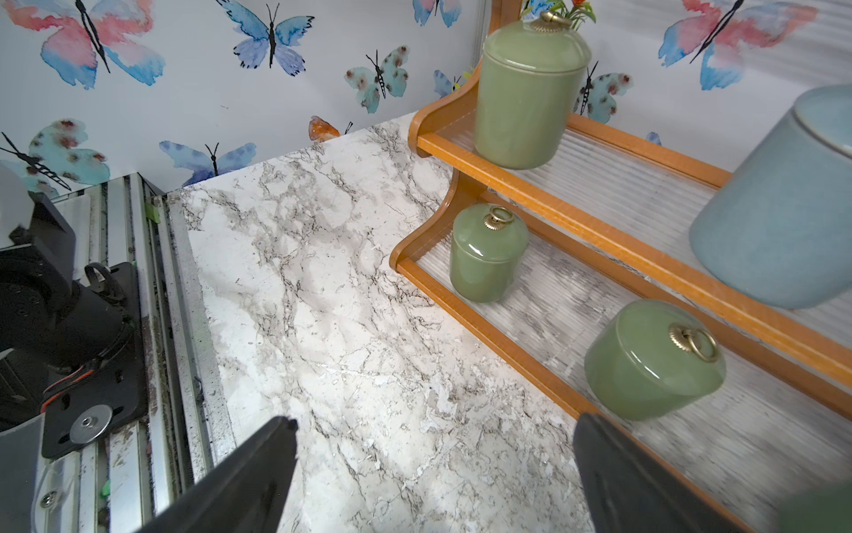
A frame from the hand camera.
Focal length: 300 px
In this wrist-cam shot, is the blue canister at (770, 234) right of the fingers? yes
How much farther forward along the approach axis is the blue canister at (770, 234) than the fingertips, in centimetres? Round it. 9
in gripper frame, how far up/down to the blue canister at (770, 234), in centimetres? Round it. up 3
